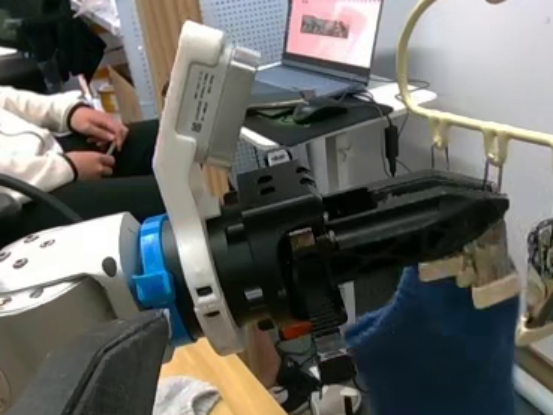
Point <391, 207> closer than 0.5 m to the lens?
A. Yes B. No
A
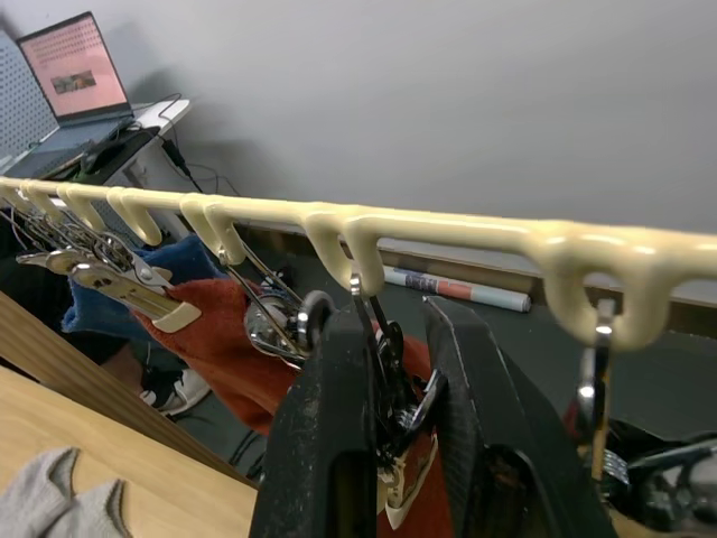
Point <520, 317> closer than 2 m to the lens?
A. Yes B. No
A
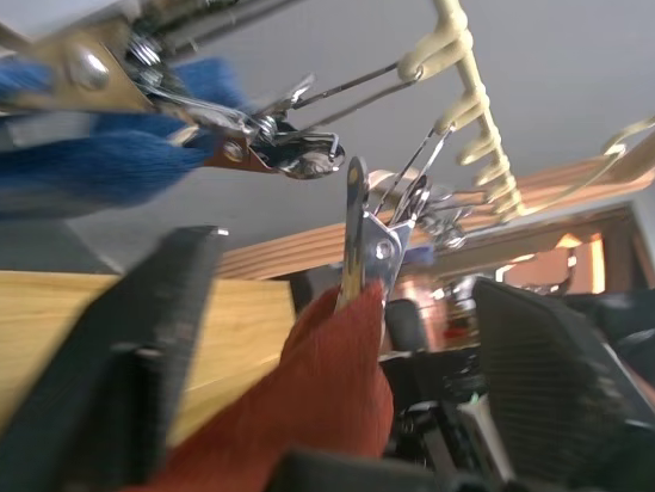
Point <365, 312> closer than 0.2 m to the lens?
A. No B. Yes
B
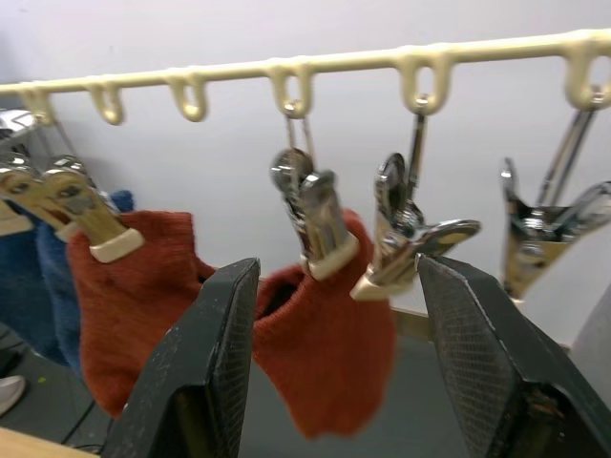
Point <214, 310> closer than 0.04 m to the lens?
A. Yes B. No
B
